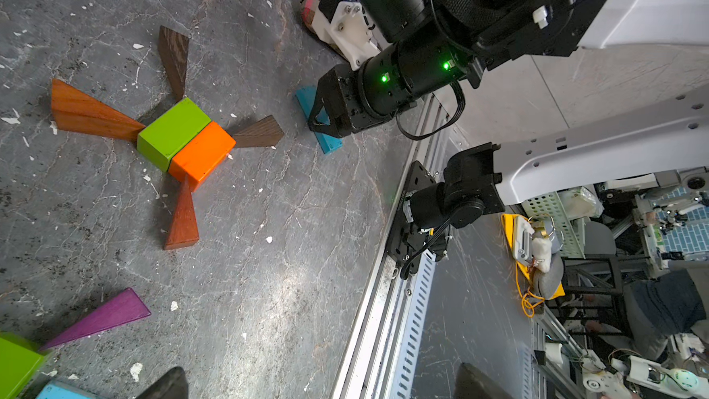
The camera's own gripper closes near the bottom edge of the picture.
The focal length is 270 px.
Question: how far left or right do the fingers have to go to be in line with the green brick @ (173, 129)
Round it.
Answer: Left: 5 inches

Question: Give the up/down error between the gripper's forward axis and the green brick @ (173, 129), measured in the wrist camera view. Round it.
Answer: Up: 2 inches

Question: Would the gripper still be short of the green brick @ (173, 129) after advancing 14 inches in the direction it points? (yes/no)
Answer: No

